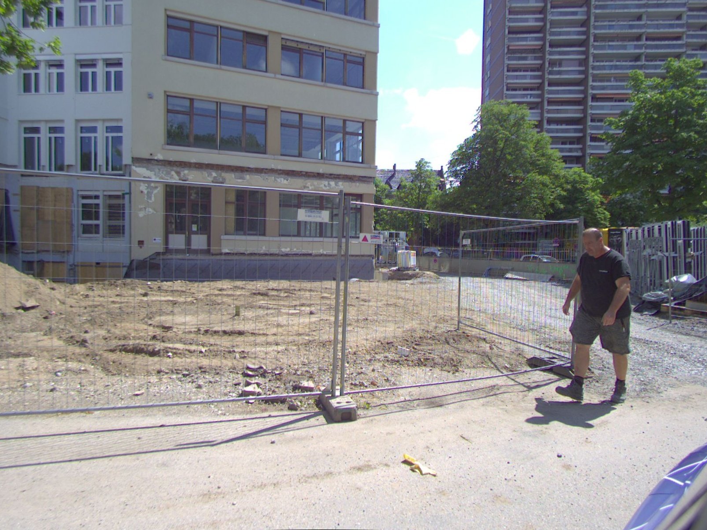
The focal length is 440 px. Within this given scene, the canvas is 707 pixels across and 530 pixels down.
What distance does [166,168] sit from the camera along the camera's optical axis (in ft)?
69.0

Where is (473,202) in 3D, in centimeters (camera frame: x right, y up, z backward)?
(873, 436, -3265)

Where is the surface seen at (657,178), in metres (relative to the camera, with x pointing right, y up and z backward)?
(15.01, 4.13, -22.71)

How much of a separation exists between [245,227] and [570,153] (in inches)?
2218

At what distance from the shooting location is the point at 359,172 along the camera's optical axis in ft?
83.4

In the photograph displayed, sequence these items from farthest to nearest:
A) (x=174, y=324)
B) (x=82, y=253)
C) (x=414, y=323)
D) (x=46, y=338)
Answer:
(x=82, y=253), (x=414, y=323), (x=174, y=324), (x=46, y=338)

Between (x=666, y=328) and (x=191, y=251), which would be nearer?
(x=666, y=328)

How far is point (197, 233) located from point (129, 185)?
3850mm

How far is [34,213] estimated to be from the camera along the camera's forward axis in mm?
26196

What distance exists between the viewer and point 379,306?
12.1m

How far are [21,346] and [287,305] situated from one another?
574 cm

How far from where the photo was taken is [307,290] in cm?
1492

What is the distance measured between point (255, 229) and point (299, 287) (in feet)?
31.9

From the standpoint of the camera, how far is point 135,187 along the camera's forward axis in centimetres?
2040

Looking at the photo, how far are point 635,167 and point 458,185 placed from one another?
1519 cm

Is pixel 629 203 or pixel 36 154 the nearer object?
pixel 36 154

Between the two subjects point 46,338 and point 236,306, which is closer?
point 46,338

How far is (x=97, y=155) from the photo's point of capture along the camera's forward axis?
25.9 metres

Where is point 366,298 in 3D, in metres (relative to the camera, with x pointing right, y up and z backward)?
(0.40, -0.98, -13.59)

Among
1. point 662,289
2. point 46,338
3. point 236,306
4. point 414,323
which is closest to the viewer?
point 46,338

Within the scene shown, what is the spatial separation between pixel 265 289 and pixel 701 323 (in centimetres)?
1159

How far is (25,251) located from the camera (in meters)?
26.3

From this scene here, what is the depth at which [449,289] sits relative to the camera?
17407mm
